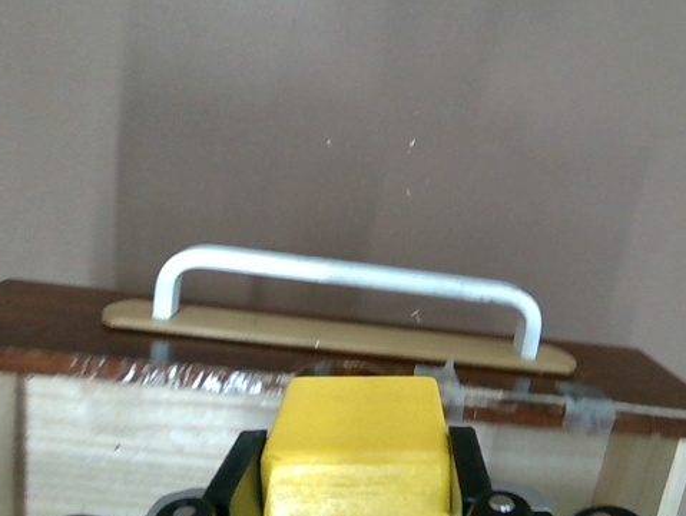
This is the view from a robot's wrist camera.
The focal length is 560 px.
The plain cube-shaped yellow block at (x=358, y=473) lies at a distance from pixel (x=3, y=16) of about 34.2cm.
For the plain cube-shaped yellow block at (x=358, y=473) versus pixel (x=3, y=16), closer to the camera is the plain cube-shaped yellow block at (x=358, y=473).
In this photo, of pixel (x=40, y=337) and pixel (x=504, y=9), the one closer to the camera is pixel (x=40, y=337).
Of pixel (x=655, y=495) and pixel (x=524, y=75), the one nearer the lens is pixel (x=655, y=495).
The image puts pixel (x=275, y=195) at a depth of 36.8cm.
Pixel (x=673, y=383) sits 24.2cm from the camera.
